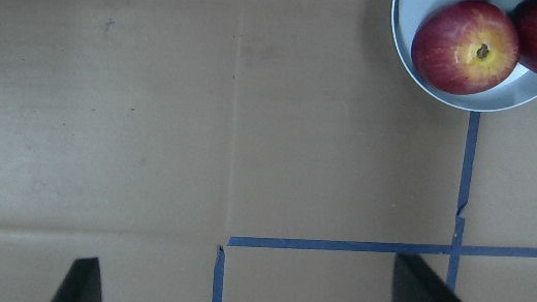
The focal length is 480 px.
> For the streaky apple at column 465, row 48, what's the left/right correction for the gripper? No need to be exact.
19 centimetres right
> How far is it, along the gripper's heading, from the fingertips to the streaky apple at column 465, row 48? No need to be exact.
23 centimetres
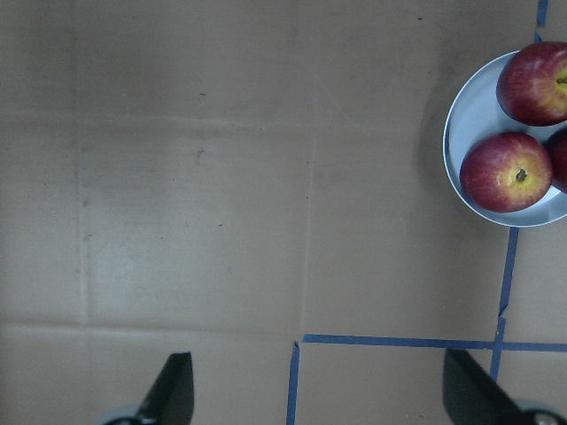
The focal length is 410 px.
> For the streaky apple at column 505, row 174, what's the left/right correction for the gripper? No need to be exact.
19 centimetres right
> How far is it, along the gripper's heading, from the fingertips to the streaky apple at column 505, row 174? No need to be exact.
23 centimetres
